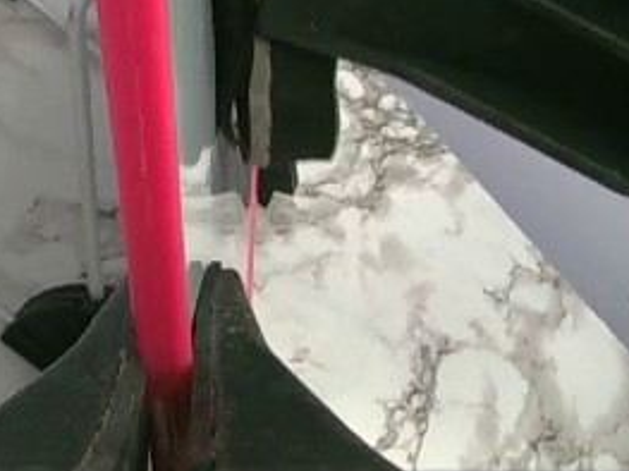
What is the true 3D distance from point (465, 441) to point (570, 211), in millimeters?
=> About 238 millimeters.
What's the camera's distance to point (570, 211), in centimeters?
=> About 63.1 centimeters.
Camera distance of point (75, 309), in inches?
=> About 12.3 inches.
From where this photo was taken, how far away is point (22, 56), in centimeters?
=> About 38.2 centimeters.
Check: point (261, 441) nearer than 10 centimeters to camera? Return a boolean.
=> True
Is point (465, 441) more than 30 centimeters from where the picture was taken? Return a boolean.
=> True
